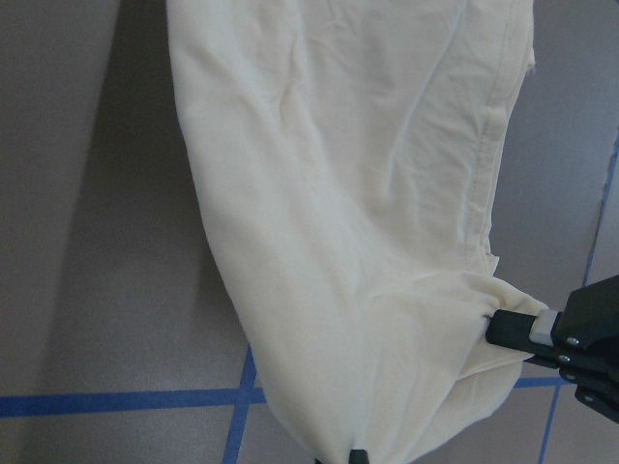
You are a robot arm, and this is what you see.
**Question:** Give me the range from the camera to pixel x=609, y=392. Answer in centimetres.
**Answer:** 25.0 cm

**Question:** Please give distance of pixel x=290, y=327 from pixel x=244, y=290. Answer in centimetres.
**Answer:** 2.2 cm

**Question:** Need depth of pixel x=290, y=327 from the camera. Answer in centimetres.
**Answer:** 15.8 cm

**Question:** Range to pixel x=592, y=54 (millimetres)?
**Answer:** 428 mm

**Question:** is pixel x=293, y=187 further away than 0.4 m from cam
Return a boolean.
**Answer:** False

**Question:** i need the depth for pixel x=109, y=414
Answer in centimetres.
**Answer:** 22.7 cm

